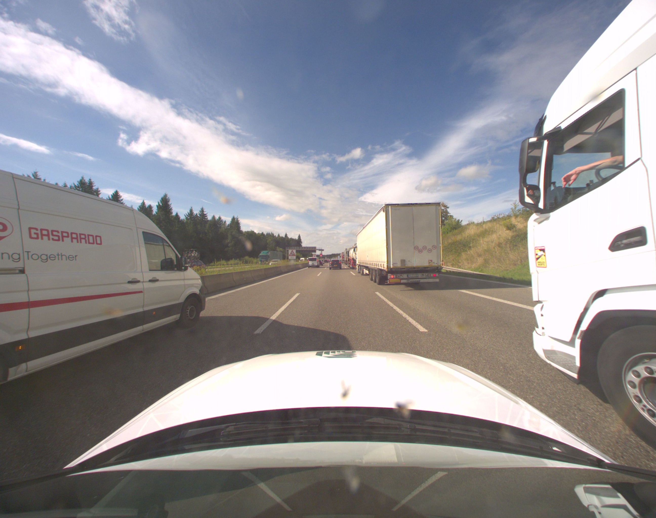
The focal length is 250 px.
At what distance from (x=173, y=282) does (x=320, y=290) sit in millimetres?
7528

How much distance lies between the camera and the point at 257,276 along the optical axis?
2045 centimetres

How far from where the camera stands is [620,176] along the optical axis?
6.63 ft

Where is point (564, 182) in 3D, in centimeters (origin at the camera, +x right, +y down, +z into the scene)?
(237, -75, 251)

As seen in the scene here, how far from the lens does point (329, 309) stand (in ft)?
24.5

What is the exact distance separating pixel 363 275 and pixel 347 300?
12794mm

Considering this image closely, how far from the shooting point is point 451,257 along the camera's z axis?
100.0ft

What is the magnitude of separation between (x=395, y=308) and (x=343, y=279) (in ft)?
36.0

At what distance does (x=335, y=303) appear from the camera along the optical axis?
844 cm

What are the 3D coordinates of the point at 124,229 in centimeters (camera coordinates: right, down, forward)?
(-344, -47, 406)

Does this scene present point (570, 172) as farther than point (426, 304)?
No

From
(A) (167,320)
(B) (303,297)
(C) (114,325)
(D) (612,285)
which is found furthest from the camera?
(B) (303,297)

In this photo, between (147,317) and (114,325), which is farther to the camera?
(147,317)

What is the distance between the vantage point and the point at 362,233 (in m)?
20.4

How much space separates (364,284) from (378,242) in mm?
2819

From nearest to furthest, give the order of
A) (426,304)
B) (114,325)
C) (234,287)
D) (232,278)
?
(114,325)
(426,304)
(234,287)
(232,278)

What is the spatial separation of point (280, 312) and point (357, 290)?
5386 mm

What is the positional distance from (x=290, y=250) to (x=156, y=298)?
38.5 m

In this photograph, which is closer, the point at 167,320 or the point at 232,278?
the point at 167,320

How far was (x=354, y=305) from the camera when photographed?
8004mm

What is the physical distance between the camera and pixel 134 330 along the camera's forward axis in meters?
4.15

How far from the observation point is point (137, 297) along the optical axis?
4130mm

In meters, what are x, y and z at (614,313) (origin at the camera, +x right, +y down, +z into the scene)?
(2.41, 0.47, 2.10)
